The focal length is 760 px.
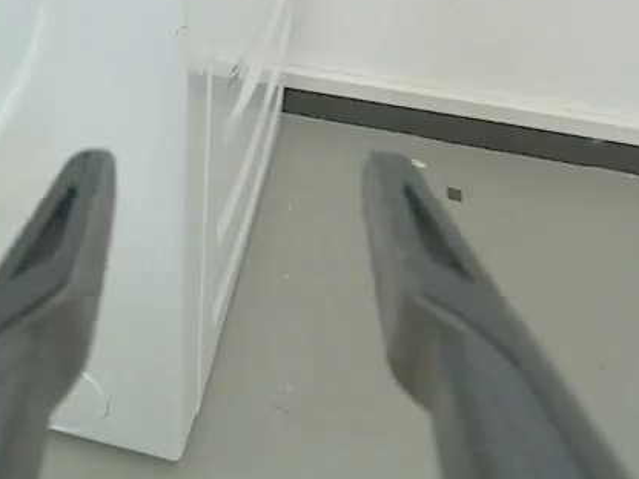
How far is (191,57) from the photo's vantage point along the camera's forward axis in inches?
13.95

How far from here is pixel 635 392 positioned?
75.8 centimetres

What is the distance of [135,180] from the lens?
0.401 meters

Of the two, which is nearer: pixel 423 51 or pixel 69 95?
pixel 69 95

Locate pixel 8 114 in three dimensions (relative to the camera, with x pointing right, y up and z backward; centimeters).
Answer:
(-16.7, 6.6, -38.3)

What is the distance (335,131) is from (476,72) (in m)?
0.190

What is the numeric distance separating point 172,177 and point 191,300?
0.408 feet

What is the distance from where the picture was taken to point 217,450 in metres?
0.657

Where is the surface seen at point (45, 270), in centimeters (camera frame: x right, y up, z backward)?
(-3.3, -0.4, -8.9)

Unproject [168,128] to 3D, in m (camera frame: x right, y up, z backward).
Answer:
(-0.077, 0.056, -0.374)

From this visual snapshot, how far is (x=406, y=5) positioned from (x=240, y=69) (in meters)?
0.402

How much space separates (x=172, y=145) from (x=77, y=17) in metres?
0.082

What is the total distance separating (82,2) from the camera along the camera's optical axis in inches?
12.94

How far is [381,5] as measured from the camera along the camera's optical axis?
0.865 m

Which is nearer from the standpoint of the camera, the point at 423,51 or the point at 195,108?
the point at 195,108

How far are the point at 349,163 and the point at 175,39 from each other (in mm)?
612

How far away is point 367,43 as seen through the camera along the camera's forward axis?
901 millimetres

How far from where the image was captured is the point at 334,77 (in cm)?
93.8

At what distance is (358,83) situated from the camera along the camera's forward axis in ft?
3.078

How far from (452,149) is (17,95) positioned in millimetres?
687
